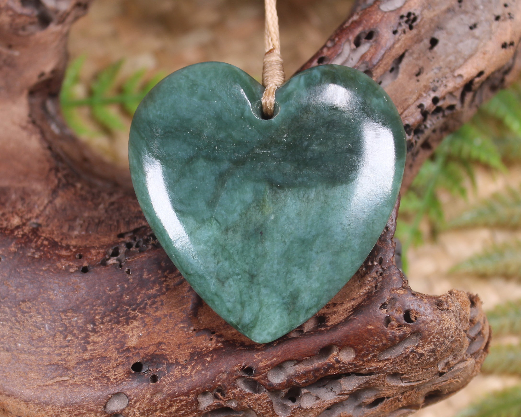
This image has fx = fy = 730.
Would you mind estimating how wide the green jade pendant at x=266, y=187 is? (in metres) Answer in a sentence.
The width of the green jade pendant at x=266, y=187 is 0.043 m.

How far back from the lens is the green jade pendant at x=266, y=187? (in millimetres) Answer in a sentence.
Seen from the camera, the green jade pendant at x=266, y=187 lies at a depth of 119 mm.

